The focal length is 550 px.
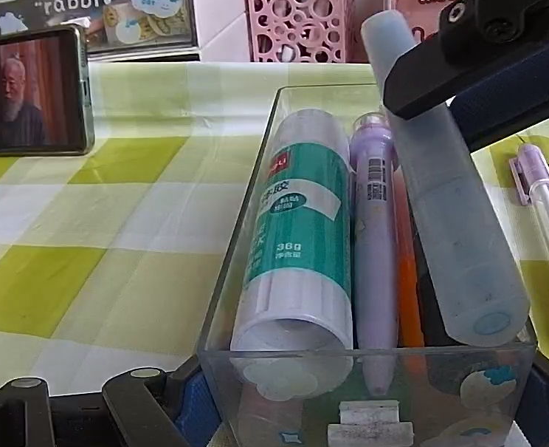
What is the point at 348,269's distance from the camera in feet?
0.459

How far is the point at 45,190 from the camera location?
280 mm

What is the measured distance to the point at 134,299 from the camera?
0.652ft

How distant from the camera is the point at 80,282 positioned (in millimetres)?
210

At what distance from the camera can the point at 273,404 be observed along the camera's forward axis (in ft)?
0.397

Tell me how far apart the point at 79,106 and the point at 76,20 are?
0.169 feet

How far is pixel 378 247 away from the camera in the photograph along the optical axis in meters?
0.146

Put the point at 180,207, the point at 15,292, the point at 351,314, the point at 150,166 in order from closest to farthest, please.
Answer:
the point at 351,314 < the point at 15,292 < the point at 180,207 < the point at 150,166

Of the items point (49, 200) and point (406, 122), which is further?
point (49, 200)

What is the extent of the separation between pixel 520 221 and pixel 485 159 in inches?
2.25

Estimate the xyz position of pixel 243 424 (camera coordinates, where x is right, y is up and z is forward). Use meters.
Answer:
(-0.009, -0.048, 0.127)

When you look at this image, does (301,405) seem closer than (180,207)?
Yes

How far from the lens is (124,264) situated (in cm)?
21.8

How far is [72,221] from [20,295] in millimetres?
52

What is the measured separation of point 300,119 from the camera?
0.650 feet

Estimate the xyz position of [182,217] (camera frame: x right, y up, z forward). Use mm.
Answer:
(-41, 3, 242)

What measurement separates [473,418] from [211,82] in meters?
0.234

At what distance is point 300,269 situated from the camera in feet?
0.428

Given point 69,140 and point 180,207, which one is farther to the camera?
point 69,140

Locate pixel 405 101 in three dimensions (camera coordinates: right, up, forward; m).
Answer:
(0.030, 0.029, 0.126)

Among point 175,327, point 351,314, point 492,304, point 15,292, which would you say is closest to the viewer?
point 492,304

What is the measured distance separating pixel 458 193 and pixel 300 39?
281mm

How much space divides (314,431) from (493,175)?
0.168 m
